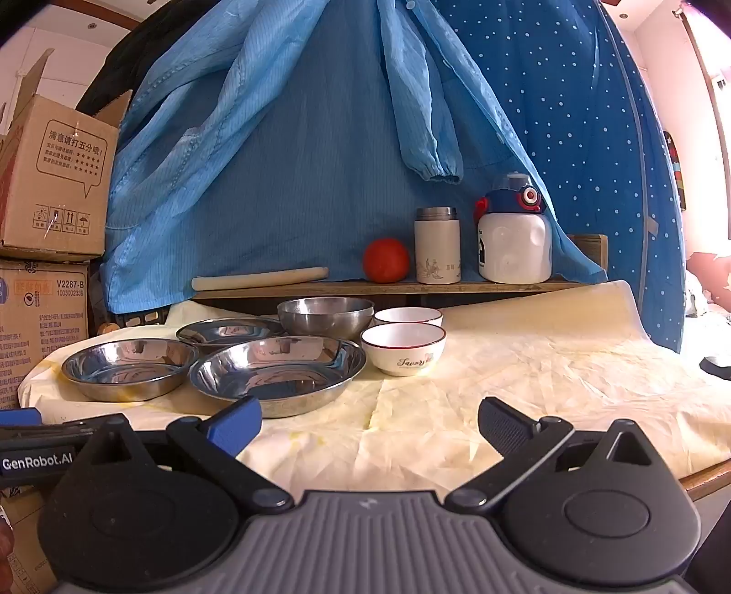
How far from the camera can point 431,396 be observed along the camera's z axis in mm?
277

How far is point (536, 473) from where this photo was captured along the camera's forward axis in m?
0.06

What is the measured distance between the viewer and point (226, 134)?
40.4cm

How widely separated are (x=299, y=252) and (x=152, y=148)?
0.31m

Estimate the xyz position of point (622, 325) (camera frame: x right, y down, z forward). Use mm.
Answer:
(346, 12, 369)

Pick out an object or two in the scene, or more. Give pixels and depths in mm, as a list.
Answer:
- cloth-covered bench [526,366]: 318 mm
- deeper steel bowl [325,318]: 391 mm

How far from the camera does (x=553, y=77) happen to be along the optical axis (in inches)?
16.58

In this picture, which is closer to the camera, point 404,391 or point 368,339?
point 404,391

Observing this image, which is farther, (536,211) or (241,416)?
(536,211)

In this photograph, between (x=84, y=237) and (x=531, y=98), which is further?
(x=531, y=98)

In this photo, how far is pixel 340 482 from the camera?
17.0cm

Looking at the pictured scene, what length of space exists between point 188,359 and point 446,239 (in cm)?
35.8

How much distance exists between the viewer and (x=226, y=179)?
0.52 metres

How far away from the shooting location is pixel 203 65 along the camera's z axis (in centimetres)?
35.7

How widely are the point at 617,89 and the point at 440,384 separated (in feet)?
2.03

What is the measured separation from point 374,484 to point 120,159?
1.677ft

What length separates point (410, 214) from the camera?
49.5cm

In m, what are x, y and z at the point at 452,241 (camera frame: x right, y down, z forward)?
(0.115, -0.103, 0.454)
